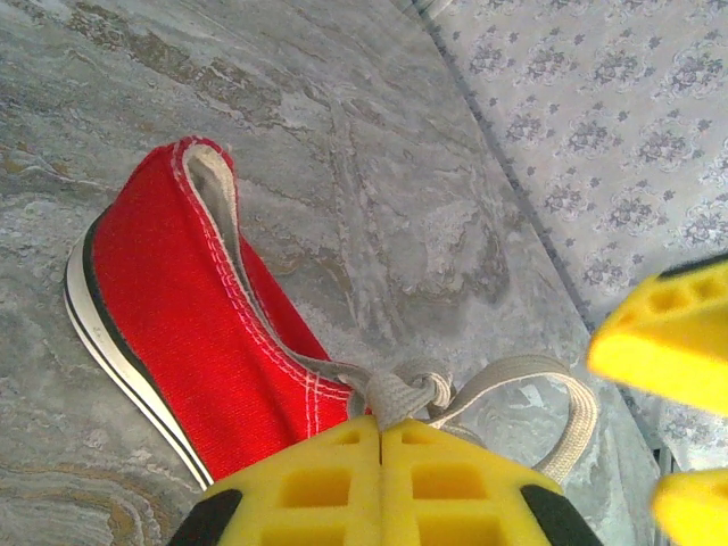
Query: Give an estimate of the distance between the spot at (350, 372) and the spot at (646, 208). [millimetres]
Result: 568 millimetres
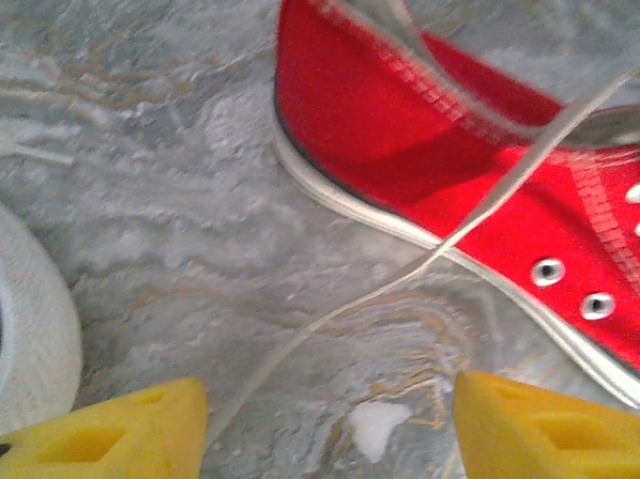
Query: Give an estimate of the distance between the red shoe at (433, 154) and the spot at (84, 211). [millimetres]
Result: 118 millimetres
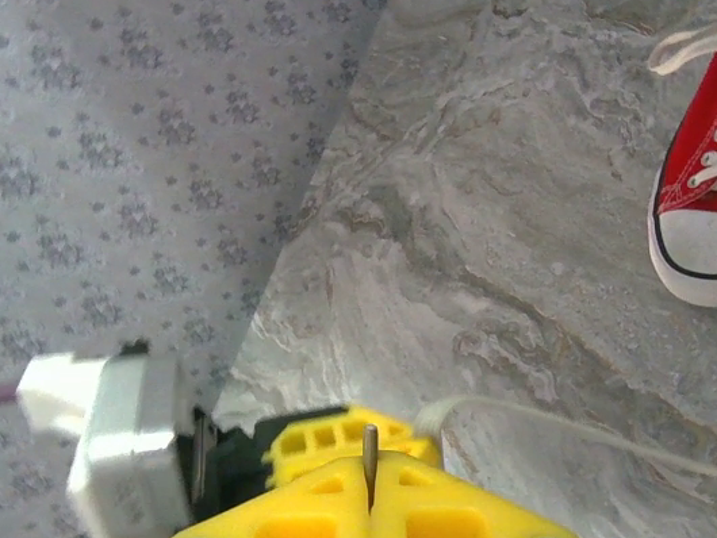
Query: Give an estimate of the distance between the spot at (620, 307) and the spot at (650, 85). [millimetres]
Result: 174 millimetres
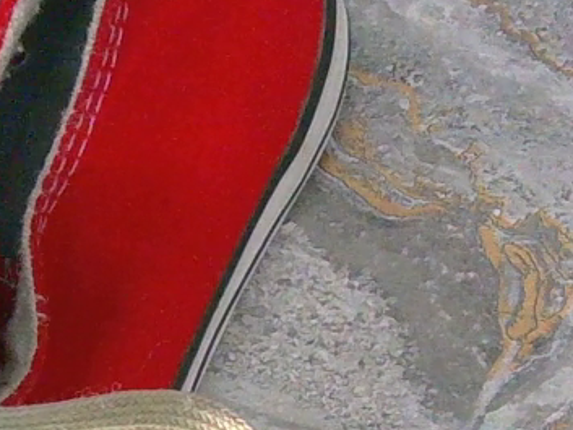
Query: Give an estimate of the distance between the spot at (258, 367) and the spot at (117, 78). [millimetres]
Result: 77 millimetres
